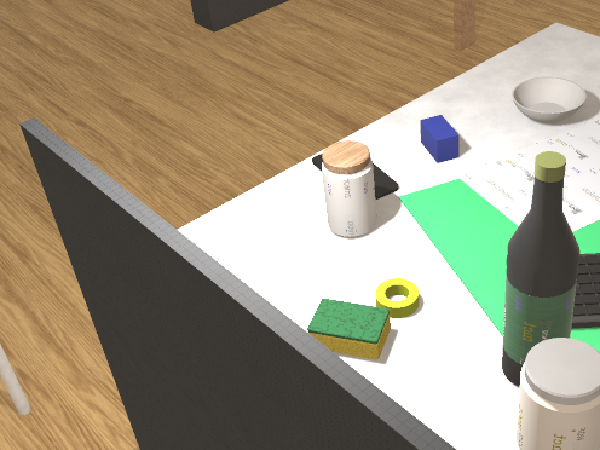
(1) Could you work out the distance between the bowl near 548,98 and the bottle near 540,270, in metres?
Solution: Approx. 0.69 m.
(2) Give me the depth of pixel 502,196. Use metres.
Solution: Approx. 1.29 m.
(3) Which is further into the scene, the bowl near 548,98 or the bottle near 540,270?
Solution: The bowl.
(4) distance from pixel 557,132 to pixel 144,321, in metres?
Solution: Approx. 0.76 m.
